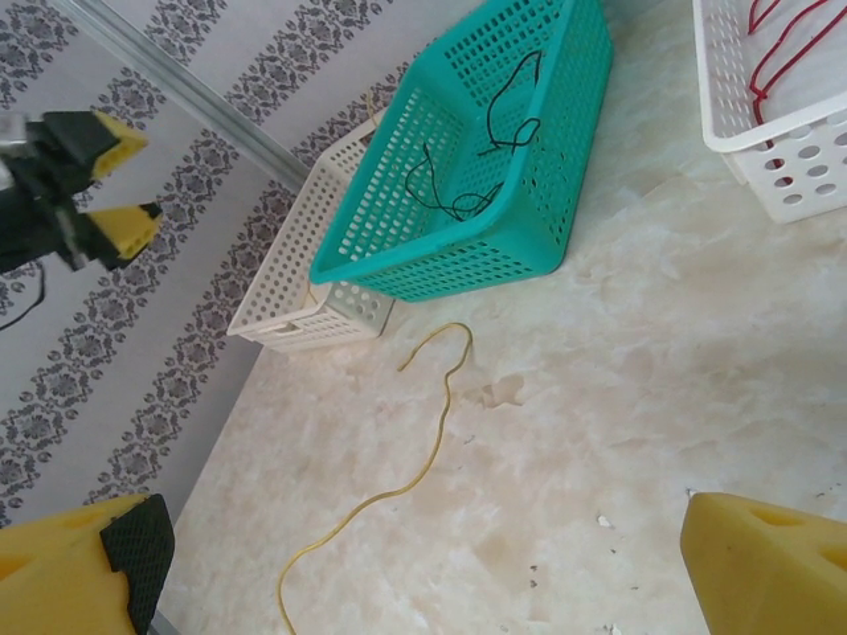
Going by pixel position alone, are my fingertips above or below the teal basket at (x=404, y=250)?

below

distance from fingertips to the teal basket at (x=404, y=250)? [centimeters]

31.4

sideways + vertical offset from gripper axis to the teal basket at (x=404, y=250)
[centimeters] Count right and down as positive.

[-1.4, 5.0]

